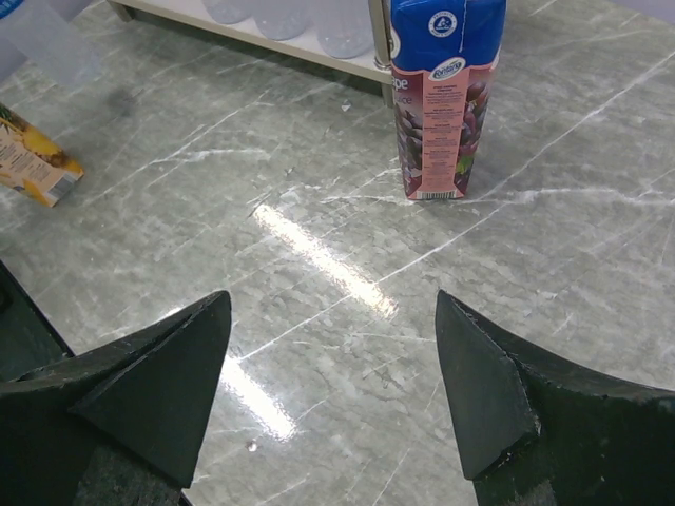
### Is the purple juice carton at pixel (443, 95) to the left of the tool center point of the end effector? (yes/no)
No.

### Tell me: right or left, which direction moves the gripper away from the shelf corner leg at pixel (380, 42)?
left

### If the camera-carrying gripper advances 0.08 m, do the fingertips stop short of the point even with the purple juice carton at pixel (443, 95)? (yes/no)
Yes.

